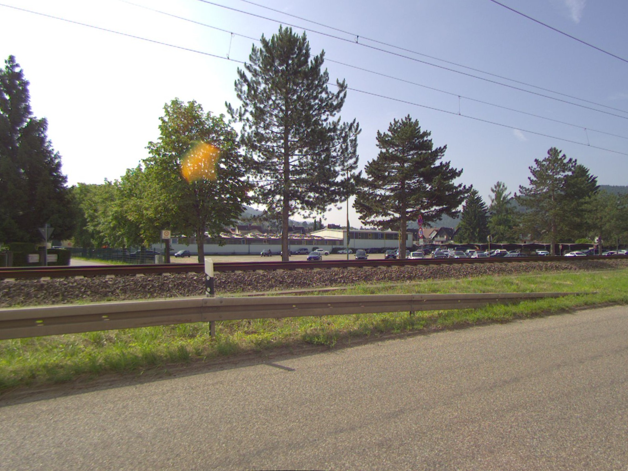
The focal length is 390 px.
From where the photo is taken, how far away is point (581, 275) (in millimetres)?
14373

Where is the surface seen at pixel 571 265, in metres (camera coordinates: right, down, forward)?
(11.13, 1.27, 17.42)

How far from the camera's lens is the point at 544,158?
48.7 meters

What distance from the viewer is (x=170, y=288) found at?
840cm

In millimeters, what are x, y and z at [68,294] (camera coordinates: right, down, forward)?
(-4857, 1115, 7386)

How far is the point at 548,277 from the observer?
13523 millimetres

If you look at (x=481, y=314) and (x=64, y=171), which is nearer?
(x=481, y=314)

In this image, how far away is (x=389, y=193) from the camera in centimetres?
3247

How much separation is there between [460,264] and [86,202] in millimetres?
51446

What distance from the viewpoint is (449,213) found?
35.0 m

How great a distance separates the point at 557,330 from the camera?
7036 mm

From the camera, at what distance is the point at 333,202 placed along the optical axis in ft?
93.6

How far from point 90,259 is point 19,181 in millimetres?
26477

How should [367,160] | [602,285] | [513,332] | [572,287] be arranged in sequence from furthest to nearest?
[367,160]
[602,285]
[572,287]
[513,332]

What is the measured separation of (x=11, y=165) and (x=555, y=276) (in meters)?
29.1

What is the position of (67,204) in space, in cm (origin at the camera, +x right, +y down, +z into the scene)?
(-1719, -208, 2604)

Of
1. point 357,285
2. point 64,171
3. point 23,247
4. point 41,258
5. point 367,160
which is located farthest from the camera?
point 367,160

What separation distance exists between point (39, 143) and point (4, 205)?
4.97 m

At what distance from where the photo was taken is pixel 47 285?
294 inches

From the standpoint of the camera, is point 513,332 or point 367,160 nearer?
point 513,332

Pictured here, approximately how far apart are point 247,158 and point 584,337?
21.6 metres

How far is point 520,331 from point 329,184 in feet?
73.9
